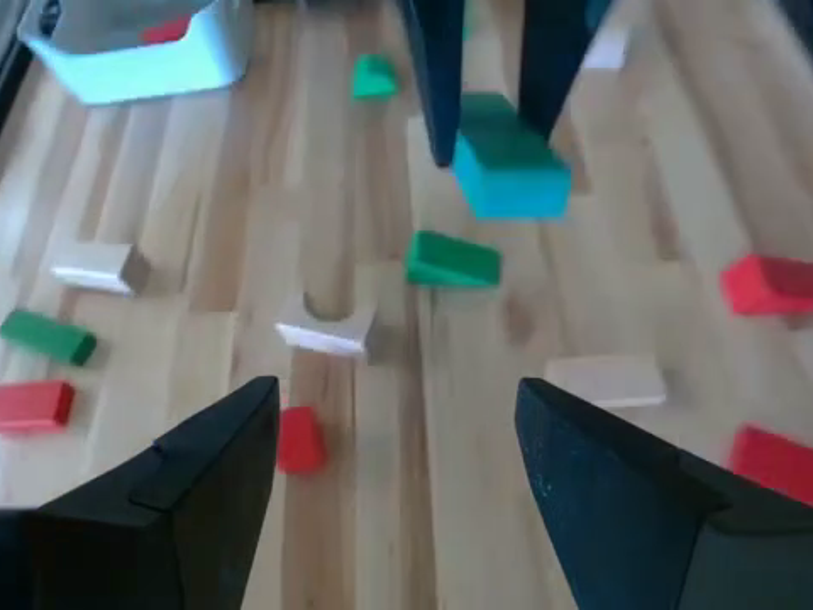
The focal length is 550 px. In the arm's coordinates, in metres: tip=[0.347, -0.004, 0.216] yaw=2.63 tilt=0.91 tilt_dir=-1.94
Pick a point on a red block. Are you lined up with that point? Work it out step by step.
Red block: pixel (769, 285)
Where the gripper would land if it went straight down: (451, 556)
Error right in the picture ≈ 0.199 m
Error up in the picture ≈ 0.137 m
Picture right, in the arm's axes = (cos(yaw), sin(yaw)) = (cos(2.63), sin(2.63)) = (-0.872, 0.490)
Picture up, in the arm's axes = (-sin(yaw), cos(yaw)) = (-0.490, -0.872)
Move = error right × picture right + error up × picture up = 0.199 × (-0.872, 0.490) + 0.137 × (-0.490, -0.872) = (-0.241, -0.022) m
Goal = tip + move = (0.347, -0.004) + (-0.241, -0.022) = (0.106, -0.026) m
Length of the move = √((-0.241)² + (-0.022)²) = 0.242 m
Lined up (within 0.02 m)? 0.242 ≥ 0.02, so no
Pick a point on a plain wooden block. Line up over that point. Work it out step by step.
Plain wooden block: pixel (107, 268)
Where the gripper would land if it went straight down: (451, 556)
Error right in the picture ≈ -0.232 m
Error up in the picture ≈ 0.197 m
Picture right, in the arm's axes = (cos(yaw), sin(yaw)) = (cos(2.63), sin(2.63)) = (-0.872, 0.490)
Picture up, in the arm's axes = (-sin(yaw), cos(yaw)) = (-0.490, -0.872)
Move = error right × picture right + error up × picture up = -0.232 × (-0.872, 0.490) + 0.197 × (-0.490, -0.872) = (0.106, -0.285) m
Goal = tip + move = (0.347, -0.004) + (0.106, -0.285) = (0.453, -0.289) m
Length of the move = √(0.106² + (-0.285)²) = 0.304 m
Lined up to begin with (within 0.02 m)? 0.304 ≥ 0.02, so no
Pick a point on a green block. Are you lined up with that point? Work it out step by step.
Green block: pixel (66, 341)
Where the gripper would land if it went straight down: (451, 556)
Error right in the picture ≈ -0.263 m
Error up in the picture ≈ 0.147 m
Picture right, in the arm's axes = (cos(yaw), sin(yaw)) = (cos(2.63), sin(2.63)) = (-0.872, 0.490)
Picture up, in the arm's axes = (-sin(yaw), cos(yaw)) = (-0.490, -0.872)
Move = error right × picture right + error up × picture up = -0.263 × (-0.872, 0.490) + 0.147 × (-0.490, -0.872) = (0.157, -0.257) m
Goal = tip + move = (0.347, -0.004) + (0.157, -0.257) = (0.504, -0.261) m
Length of the move = √(0.157² + (-0.257)²) = 0.301 m
Lined up (within 0.02 m)? 0.301 ≥ 0.02, so no
